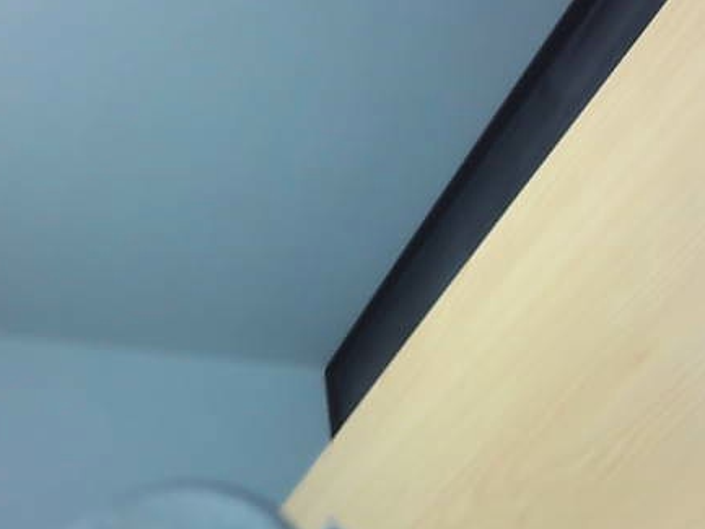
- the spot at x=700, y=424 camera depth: 16.8 inches
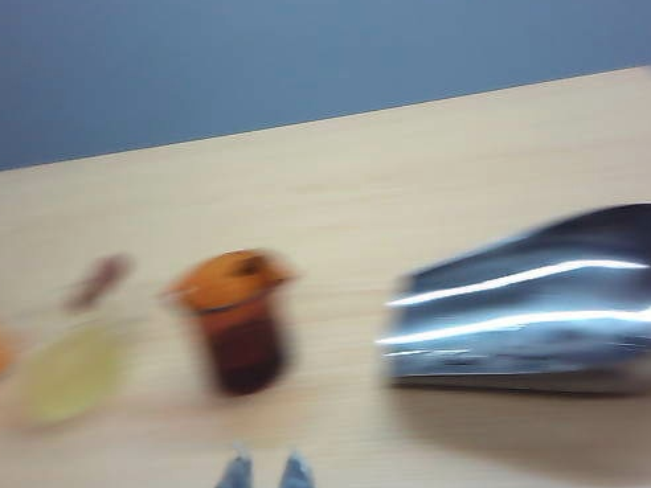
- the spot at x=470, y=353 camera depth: 12.2 inches
